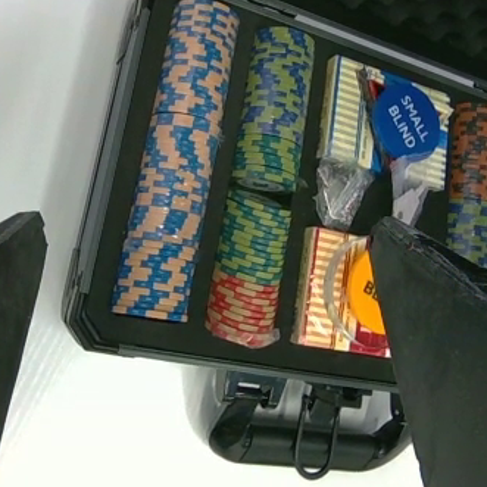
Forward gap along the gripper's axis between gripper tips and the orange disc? Along the gripper's pointing direction, the orange disc lies ahead of the fingertips by 6.1 centimeters.
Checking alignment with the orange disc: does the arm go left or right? Horizontally, the orange disc is offset from the gripper to the right.
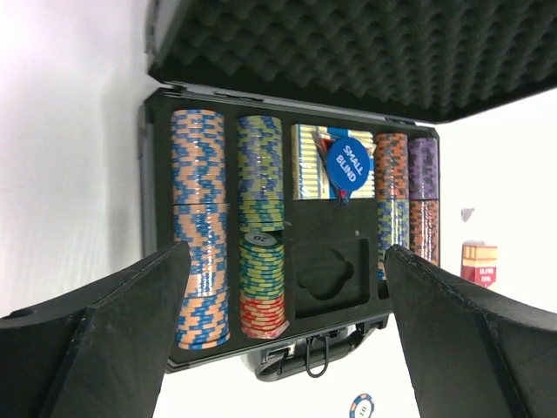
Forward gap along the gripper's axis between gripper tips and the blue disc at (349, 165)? Along the gripper's pointing direction, the blue disc at (349, 165) lies ahead of the fingertips by 14.4 centimeters.
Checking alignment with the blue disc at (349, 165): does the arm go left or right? Horizontally, the blue disc at (349, 165) is offset from the gripper to the right.
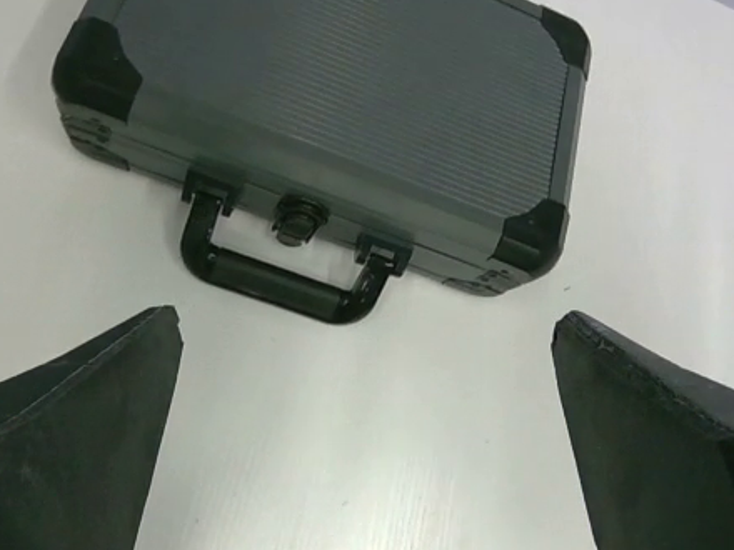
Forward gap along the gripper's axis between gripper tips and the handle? Along the gripper's pointing direction, the handle lies ahead of the fingertips by 18.6 centimeters.
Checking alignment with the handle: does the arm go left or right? Horizontally, the handle is offset from the gripper to the left.
